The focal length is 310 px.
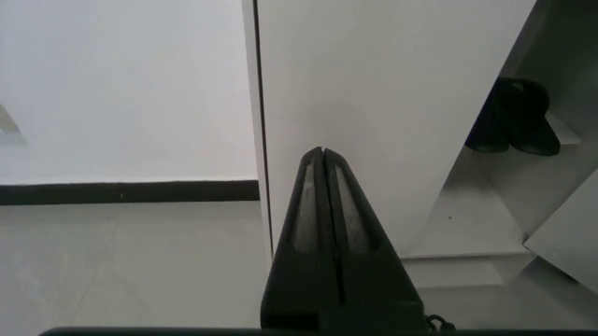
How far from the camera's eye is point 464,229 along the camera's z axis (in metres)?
0.548

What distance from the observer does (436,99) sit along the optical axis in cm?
29.7

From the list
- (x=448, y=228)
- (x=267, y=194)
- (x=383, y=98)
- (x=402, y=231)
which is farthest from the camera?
(x=448, y=228)

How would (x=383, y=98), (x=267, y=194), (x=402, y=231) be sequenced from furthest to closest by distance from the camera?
(x=402, y=231)
(x=267, y=194)
(x=383, y=98)

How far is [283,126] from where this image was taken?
29.9cm

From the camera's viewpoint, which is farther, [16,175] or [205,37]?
[16,175]

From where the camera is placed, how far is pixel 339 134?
0.314m

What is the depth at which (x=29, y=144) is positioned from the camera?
2.023 ft

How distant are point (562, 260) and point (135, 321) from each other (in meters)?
0.717

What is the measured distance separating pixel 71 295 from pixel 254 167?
16.82 inches

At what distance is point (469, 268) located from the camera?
60.9 cm

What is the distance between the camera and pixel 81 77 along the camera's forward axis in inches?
20.71

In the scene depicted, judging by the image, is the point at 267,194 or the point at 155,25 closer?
the point at 267,194

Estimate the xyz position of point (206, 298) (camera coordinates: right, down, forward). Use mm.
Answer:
(-173, 238, 578)

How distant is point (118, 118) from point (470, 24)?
23.24 inches

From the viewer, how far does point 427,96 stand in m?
0.293

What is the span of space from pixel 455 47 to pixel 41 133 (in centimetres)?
72.6

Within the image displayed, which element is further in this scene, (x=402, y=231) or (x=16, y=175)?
(x=16, y=175)

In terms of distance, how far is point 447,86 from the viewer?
0.287 m

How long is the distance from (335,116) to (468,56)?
0.127m

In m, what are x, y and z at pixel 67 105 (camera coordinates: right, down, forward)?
(-0.425, -0.123, 0.562)

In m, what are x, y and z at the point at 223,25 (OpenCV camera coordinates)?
(-0.116, -0.231, 0.478)

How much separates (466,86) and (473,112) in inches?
1.42
